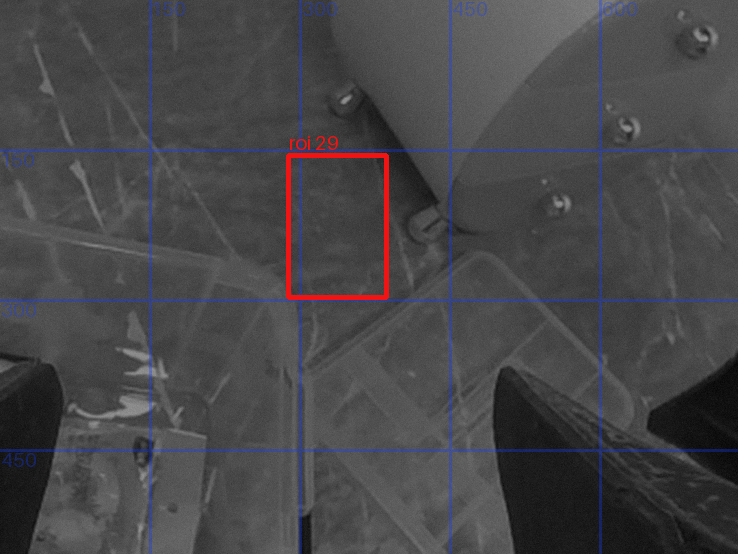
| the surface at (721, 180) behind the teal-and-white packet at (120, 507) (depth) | 44.6 cm. |
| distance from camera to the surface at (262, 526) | 34.8 cm. |
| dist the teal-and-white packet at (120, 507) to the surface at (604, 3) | 35.2 cm. |
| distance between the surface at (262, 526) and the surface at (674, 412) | 23.5 cm. |
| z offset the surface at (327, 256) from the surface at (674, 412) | 12.2 cm. |
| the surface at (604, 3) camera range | 45.1 cm. |
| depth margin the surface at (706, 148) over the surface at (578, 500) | 80.0 cm. |
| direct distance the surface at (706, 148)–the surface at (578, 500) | 87.8 cm. |
